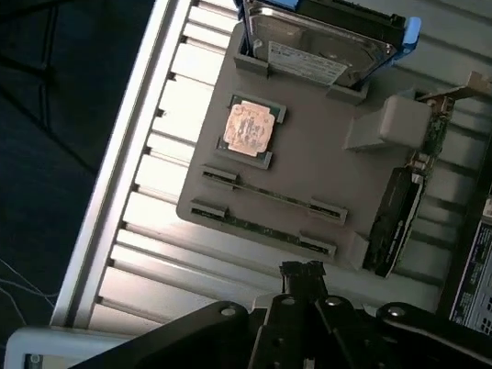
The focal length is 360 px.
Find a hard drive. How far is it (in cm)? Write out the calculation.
Pixel: (313, 36)
Edges: (237, 5), (395, 61)
Size in pixels = sqrt((395 - 237)^2 + (61 - 5)^2) = 168 px
Physical size ≈ 11.0 cm
Distance = focal length * physical size / size in pixels = 360 * 11.0 / 168 = 23.6 cm
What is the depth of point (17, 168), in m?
1.188
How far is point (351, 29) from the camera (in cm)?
21.8
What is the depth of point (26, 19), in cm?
117.0
